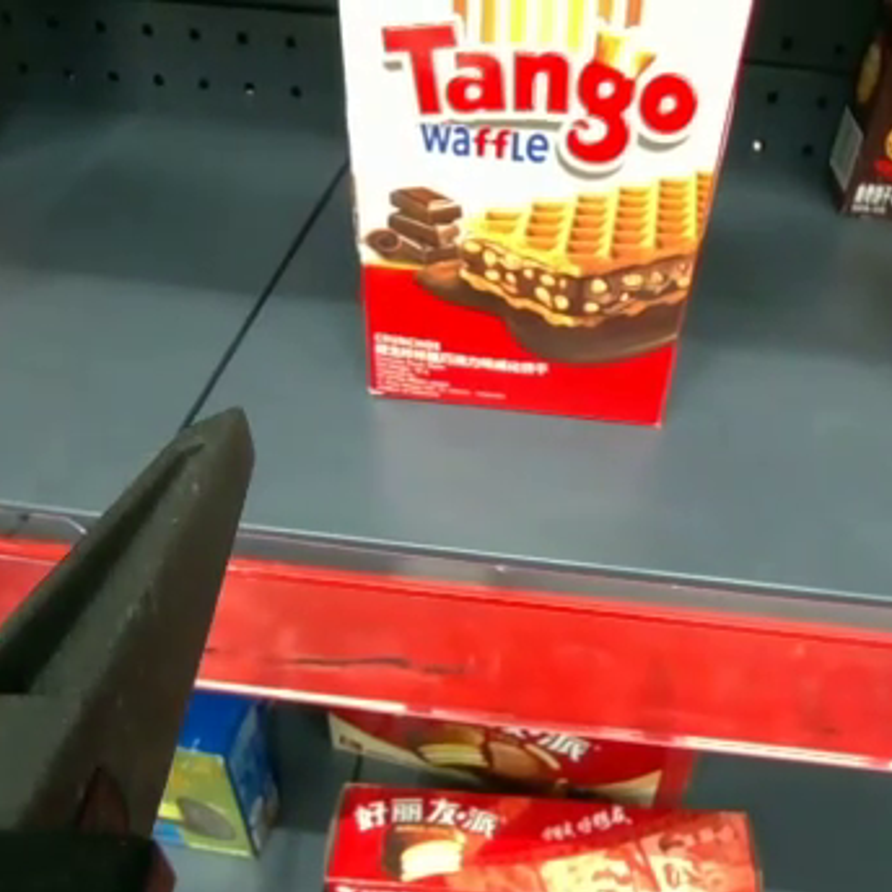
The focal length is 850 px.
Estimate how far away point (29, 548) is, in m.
0.233
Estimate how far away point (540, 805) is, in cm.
49.5
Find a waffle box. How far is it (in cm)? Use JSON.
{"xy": [540, 193], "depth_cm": 22.6}
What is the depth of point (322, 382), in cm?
28.7
